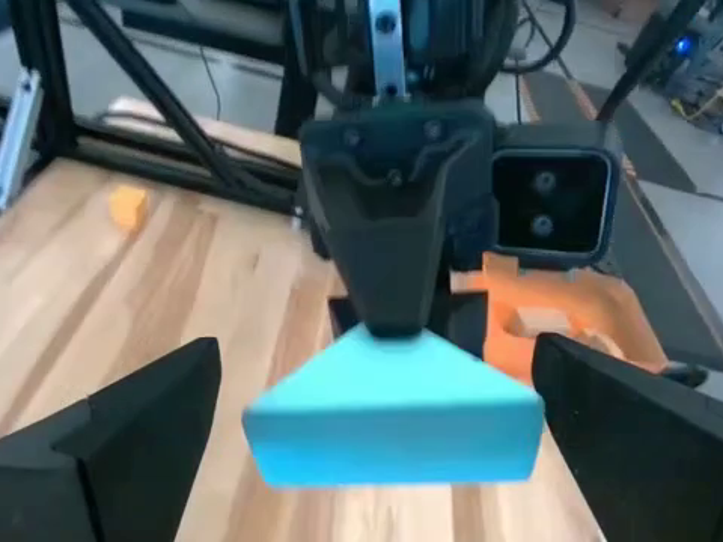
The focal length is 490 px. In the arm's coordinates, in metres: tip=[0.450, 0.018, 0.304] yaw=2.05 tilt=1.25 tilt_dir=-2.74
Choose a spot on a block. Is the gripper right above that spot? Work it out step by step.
Block: at (393, 410)
Spot straight below the gripper: (377, 357)
Offset right in the picture ≈ 0.000 m
Offset up in the picture ≈ -0.020 m
Picture right, in the arm's axes = (cos(yaw), sin(yaw)) = (cos(2.05), sin(2.05)) = (-0.461, 0.887)
Picture up, in the arm's axes = (-sin(yaw), cos(yaw)) = (-0.887, -0.461)
Move = offset right * picture right + offset up * picture up = 0.000 * (-0.461, 0.887) + (-0.020) * (-0.887, -0.461) = (0.018, 0.009) m
New position = tip + move = (0.450, 0.018) + (0.018, 0.009) = (0.468, 0.027) m
Length of the move = sqrt(0.018^2 + 0.009^2) = 0.02012 m
Lined up (within 0.02 m)? 0.02012 >= 0.02, so no
